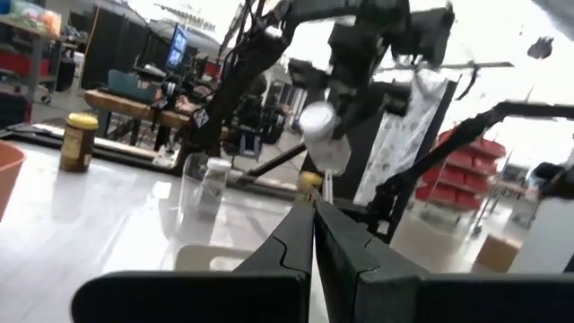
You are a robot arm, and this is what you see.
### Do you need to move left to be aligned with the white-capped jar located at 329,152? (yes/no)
no

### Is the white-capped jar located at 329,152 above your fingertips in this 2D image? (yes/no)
yes

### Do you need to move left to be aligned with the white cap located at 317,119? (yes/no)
no

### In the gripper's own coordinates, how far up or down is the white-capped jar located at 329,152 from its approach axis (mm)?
63 down

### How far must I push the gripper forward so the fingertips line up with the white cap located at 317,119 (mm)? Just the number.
270

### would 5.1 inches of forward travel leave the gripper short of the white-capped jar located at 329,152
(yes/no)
yes

